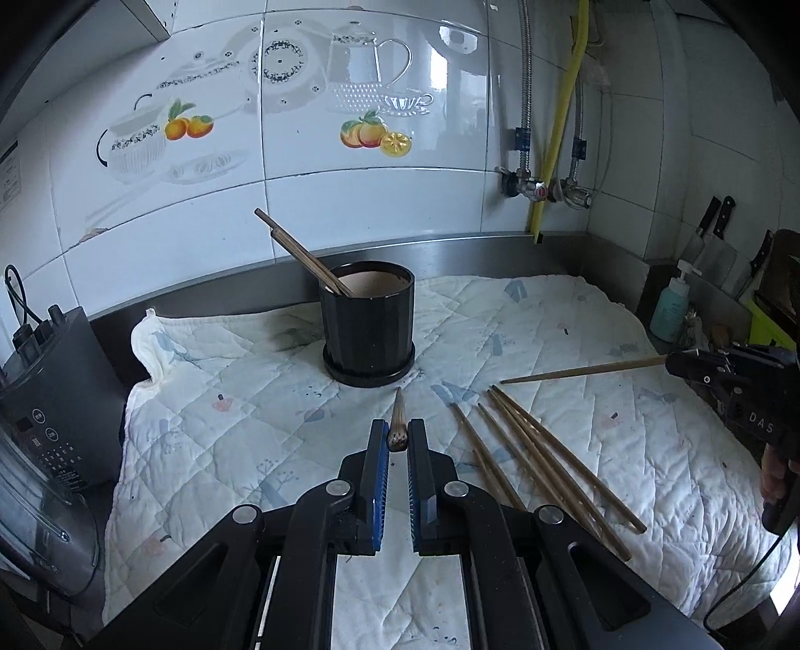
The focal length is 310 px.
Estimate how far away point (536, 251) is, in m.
0.52
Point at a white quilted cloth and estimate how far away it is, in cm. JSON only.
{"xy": [240, 416], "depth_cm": 29.6}
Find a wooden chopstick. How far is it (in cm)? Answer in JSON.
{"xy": [506, 398], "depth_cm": 32.1}
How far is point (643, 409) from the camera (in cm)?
29.5
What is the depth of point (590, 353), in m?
0.39
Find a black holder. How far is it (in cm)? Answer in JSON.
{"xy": [368, 350], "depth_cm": 32.2}
